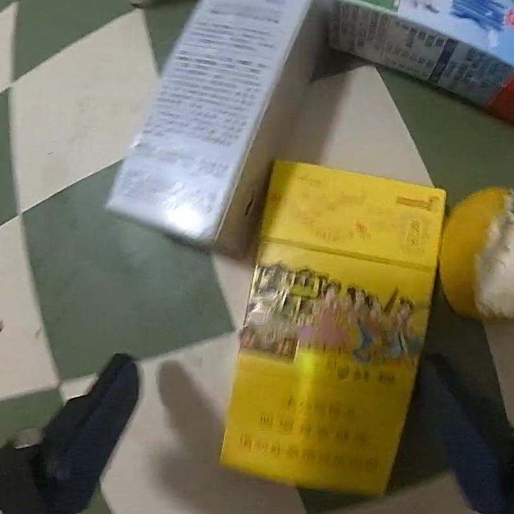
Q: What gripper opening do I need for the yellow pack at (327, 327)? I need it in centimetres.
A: 4.2 centimetres
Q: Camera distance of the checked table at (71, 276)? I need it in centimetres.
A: 11.1 centimetres
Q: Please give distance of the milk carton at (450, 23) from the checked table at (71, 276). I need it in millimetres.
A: 134 millimetres
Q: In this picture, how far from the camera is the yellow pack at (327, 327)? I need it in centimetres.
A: 8.7 centimetres
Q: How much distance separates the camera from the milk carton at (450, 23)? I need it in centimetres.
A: 8.3 centimetres
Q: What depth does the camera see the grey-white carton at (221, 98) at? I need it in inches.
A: 3.3 inches
